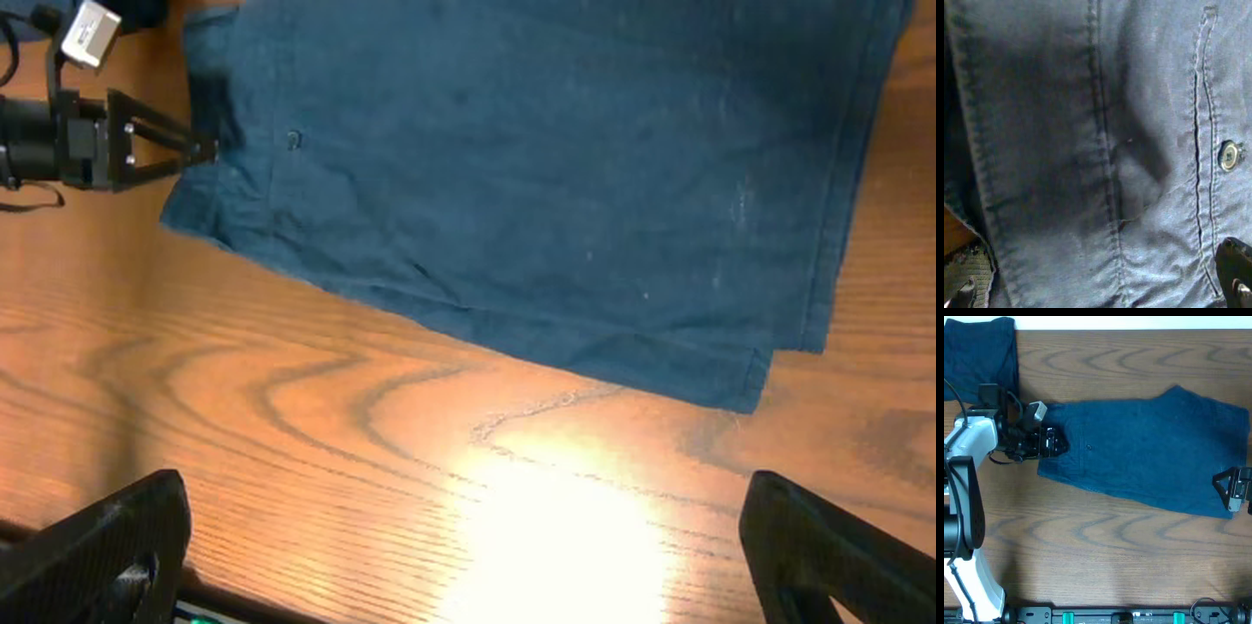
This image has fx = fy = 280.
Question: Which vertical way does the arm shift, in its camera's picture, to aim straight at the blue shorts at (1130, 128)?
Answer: up

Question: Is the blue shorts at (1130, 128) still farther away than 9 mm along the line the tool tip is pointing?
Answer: yes

